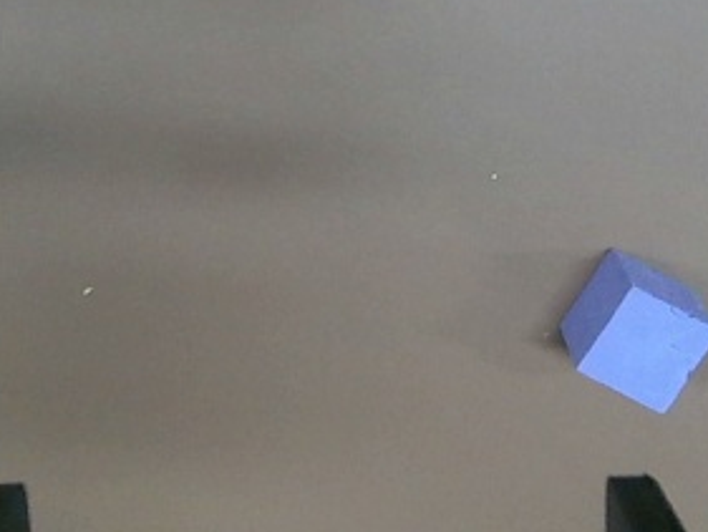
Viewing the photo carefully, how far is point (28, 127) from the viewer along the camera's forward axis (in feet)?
1.88

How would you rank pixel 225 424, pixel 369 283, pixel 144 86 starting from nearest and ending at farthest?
pixel 144 86, pixel 369 283, pixel 225 424

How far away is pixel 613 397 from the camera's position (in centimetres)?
61.9

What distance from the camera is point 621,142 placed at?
556 mm

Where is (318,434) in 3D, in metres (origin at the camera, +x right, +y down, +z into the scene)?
(-0.022, 0.106, 0.642)

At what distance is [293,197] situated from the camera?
581 mm

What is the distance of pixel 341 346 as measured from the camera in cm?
61.7

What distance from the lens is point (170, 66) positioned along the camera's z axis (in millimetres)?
554

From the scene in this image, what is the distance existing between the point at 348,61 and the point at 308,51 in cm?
2.4

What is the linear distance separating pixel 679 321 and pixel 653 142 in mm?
103

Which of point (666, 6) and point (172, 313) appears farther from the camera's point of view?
point (172, 313)

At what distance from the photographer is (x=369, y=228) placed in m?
0.58

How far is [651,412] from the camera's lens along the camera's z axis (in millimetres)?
621

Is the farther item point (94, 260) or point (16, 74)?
point (94, 260)

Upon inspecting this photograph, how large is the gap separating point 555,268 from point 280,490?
0.760 ft

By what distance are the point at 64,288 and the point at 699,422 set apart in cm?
40.4

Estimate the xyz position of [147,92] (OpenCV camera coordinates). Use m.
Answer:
(-0.120, -0.101, 0.561)

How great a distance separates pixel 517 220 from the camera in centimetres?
57.8

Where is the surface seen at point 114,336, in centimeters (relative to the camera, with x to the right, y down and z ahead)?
(-14.9, 4.2, 62.3)

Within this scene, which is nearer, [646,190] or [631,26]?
[631,26]

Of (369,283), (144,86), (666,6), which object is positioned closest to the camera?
(666,6)

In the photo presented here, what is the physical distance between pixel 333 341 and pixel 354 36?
0.19 meters

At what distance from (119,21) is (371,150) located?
0.530 feet
